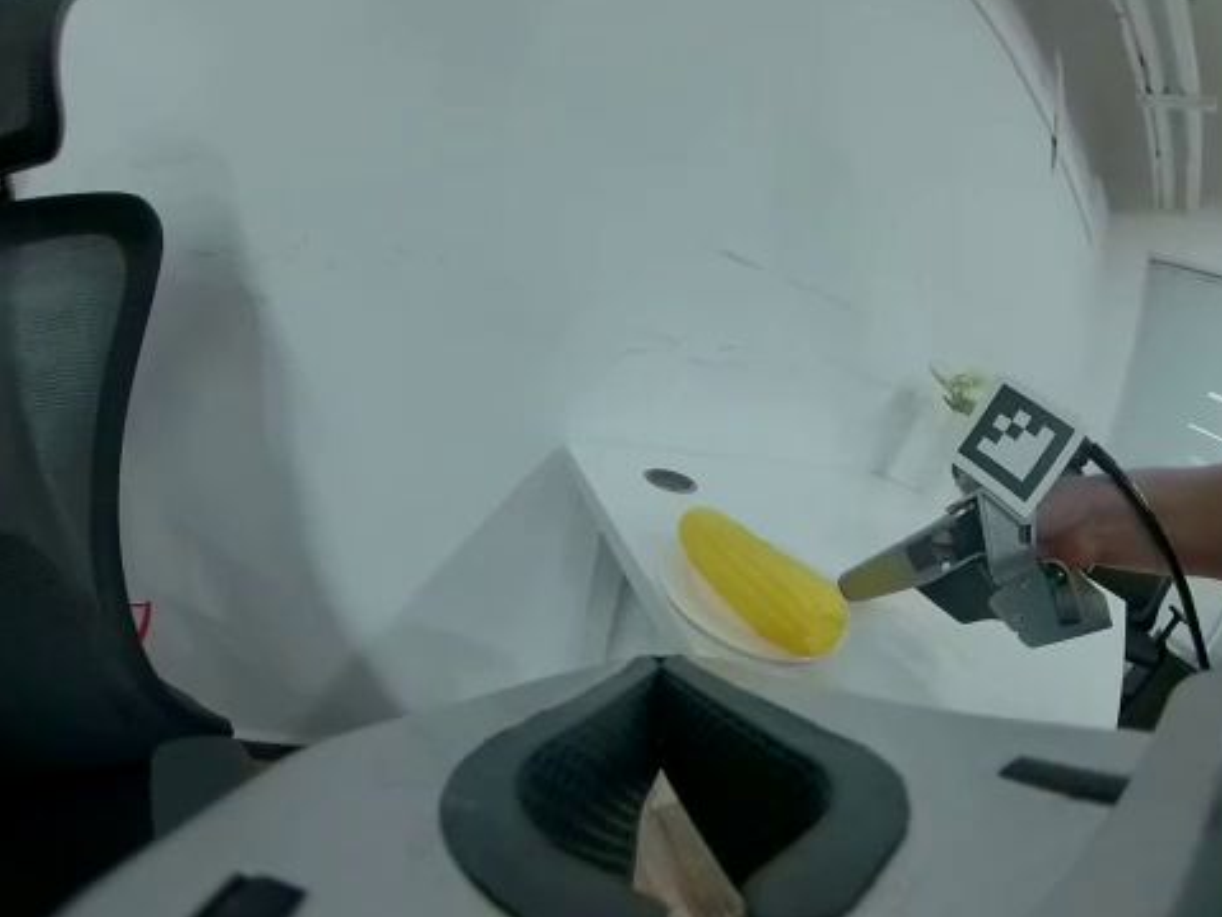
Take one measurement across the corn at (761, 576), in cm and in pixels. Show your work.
Physical size ≈ 5.2 cm
Edge pixels: (738, 613), (779, 551)
Apparent size = √((779 − 738)² + (613 − 551)²) = 74 px
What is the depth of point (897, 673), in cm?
22.2
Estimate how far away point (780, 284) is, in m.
0.58
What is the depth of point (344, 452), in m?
0.43
